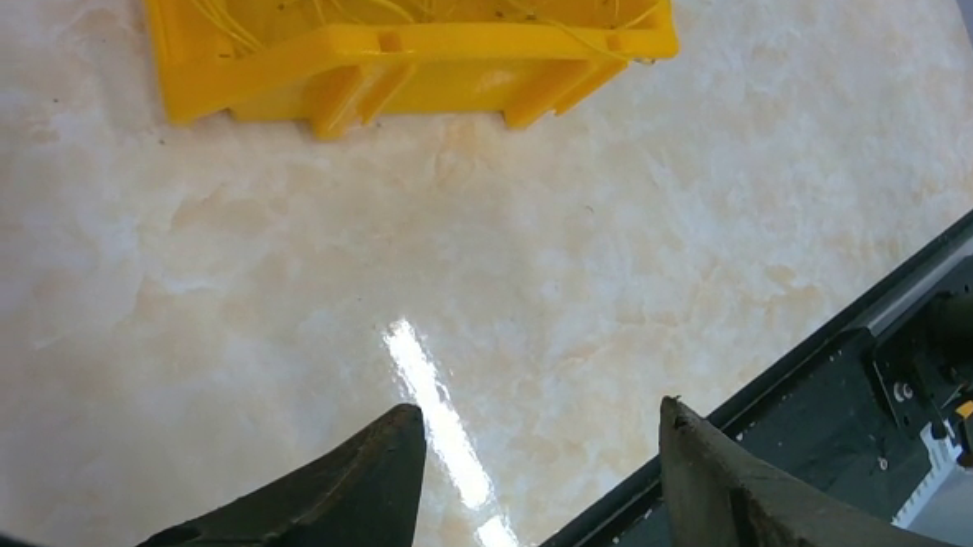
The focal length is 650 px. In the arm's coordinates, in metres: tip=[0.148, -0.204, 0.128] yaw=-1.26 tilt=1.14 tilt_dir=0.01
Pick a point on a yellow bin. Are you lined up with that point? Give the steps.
Yellow bin: pixel (514, 28)
Where the gripper would land, going straight down: (377, 433)
Gap right in the picture ≈ 0.014 m
Gap up in the picture ≈ 0.130 m
Picture right, in the arm's axes = (cos(yaw), sin(yaw)) = (cos(-1.26), sin(-1.26)) = (0.306, -0.952)
Picture up, in the arm's axes = (-sin(yaw), cos(yaw)) = (0.952, 0.306)
Move = gap right × picture right + gap up × picture up = 0.014 × (0.306, -0.952) + 0.130 × (0.952, 0.306) = (0.128, 0.026) m
New position = tip + move = (0.148, -0.204) + (0.128, 0.026) = (0.276, -0.178) m
Length of the move = √(0.128² + 0.026²) = 0.131 m
Lined up (within 0.02 m)? 0.131 ≥ 0.02, so no
